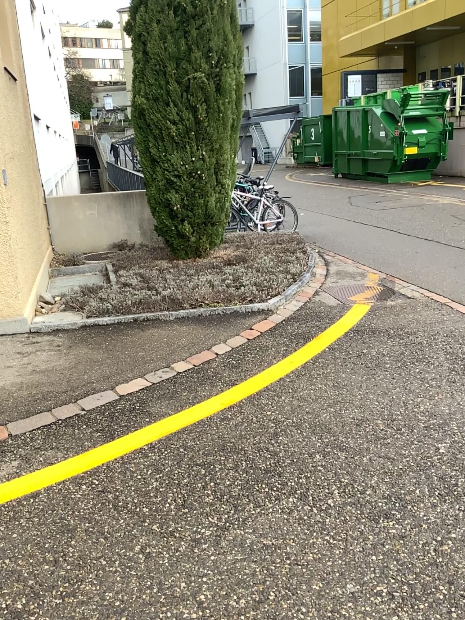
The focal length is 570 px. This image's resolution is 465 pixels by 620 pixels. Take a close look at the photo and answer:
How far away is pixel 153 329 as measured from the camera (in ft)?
15.7

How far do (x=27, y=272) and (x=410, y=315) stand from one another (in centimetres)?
329

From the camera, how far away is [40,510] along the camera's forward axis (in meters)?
2.52

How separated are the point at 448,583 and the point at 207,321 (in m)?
3.15

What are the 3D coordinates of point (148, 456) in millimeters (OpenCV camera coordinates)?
(-429, 747, 2966)

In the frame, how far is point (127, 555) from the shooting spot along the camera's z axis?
7.37 ft

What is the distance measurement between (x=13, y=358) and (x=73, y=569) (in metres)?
2.35

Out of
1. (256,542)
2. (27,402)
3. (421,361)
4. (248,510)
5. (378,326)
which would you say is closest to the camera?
(256,542)

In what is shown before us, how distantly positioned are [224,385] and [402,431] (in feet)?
3.90

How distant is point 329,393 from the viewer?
3575 mm

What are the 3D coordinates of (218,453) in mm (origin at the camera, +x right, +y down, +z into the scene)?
(-69, 734, 2960)

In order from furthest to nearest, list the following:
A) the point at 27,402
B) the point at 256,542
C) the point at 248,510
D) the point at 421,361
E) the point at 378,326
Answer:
1. the point at 378,326
2. the point at 421,361
3. the point at 27,402
4. the point at 248,510
5. the point at 256,542

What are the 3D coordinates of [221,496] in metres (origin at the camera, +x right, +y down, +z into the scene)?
(-0.05, 0.83, 2.59)

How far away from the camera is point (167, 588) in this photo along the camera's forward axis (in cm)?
208

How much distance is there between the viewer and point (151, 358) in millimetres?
4212

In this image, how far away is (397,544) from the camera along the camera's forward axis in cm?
224

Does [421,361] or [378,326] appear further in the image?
[378,326]

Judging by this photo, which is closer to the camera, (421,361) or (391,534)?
(391,534)

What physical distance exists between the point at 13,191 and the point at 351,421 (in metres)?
3.21

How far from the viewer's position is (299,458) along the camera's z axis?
2.87 m

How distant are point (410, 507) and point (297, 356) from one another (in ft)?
5.94

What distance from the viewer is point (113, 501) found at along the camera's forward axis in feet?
8.47
